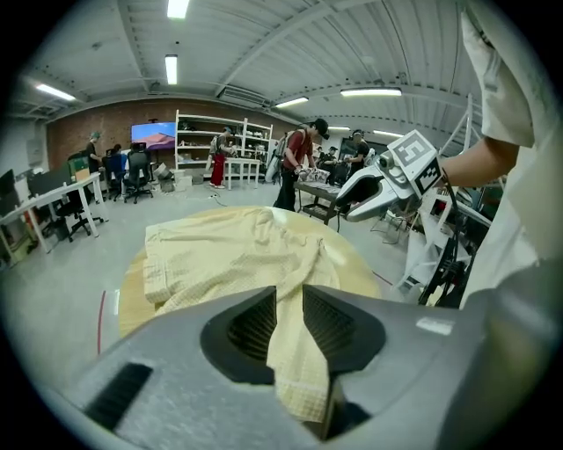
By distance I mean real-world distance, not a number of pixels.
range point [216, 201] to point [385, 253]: 3.00 metres.
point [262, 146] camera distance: 4.06 metres.
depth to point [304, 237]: 0.37 metres.
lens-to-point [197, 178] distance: 3.18 metres.
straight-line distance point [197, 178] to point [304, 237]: 3.96 metres.
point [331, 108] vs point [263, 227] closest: Point [263, 227].
